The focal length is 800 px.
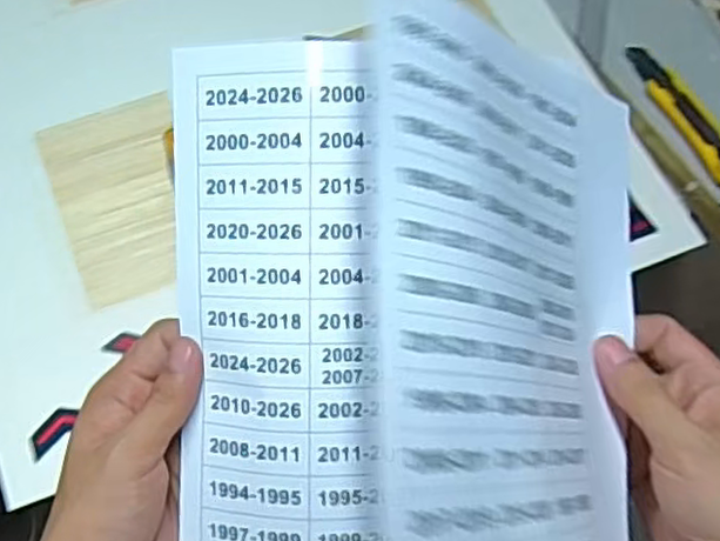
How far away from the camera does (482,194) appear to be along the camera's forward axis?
32.7cm

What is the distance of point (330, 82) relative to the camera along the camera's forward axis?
347 millimetres

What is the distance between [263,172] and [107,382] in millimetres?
124

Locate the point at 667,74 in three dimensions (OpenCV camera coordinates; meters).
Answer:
(0.295, -0.194, 0.853)

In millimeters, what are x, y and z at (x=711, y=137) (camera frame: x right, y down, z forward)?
(327, -129, 837)

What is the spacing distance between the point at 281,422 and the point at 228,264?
0.07 metres

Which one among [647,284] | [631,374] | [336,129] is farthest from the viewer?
[647,284]

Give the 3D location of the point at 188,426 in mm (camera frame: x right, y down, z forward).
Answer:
(-81, 73, 367)

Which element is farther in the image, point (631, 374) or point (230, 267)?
point (631, 374)

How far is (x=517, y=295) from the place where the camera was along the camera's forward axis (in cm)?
34.5

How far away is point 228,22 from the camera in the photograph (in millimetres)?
822

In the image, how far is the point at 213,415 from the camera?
36.3cm

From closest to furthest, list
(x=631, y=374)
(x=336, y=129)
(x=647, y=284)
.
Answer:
(x=336, y=129)
(x=631, y=374)
(x=647, y=284)

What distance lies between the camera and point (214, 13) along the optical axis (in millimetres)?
823

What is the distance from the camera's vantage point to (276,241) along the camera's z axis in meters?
0.35

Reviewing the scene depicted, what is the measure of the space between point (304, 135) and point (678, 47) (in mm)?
652

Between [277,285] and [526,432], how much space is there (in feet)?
0.38

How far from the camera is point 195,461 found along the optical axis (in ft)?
1.20

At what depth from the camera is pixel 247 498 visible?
0.36 metres

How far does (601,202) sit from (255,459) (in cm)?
21.6

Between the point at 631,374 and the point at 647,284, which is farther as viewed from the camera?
the point at 647,284

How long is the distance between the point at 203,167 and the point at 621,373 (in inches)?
8.63

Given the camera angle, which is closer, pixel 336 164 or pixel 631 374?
pixel 336 164
